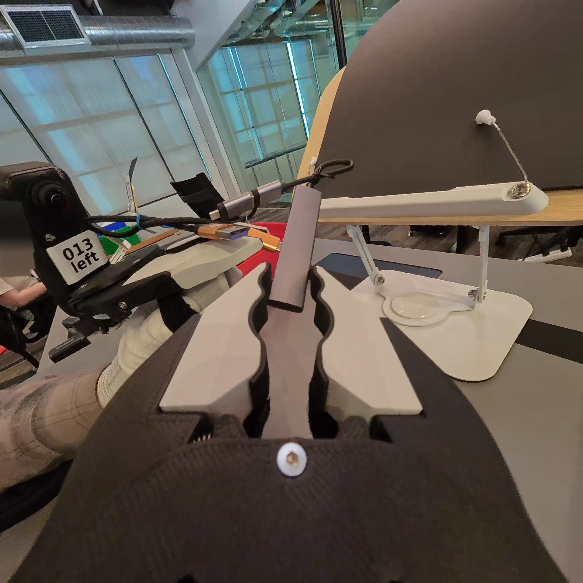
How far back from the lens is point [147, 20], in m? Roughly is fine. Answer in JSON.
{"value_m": 3.4}
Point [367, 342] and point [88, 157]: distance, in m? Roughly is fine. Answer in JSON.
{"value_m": 5.5}
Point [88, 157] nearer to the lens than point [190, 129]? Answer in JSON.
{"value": true}
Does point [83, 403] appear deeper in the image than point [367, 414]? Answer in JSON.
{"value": true}
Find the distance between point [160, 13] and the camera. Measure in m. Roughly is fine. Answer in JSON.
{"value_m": 3.8}
